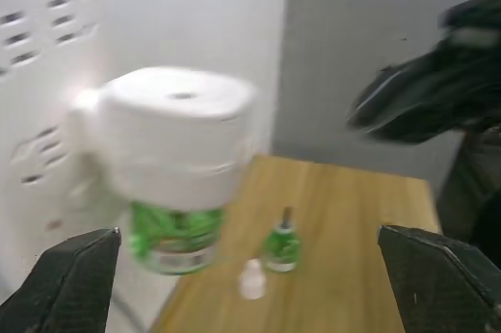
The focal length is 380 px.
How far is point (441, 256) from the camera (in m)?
0.076
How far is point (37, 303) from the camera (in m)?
0.064
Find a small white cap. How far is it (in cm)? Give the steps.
Location: (250, 280)
Edges: (252, 259), (252, 299)
Apparent size = 299 - 259 = 40 px
True size ≈ 4.2 cm
Distance = focal length · true size / apparent size = 380 · 4.2 / 40 = 39.9 cm
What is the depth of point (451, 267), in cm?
7.3
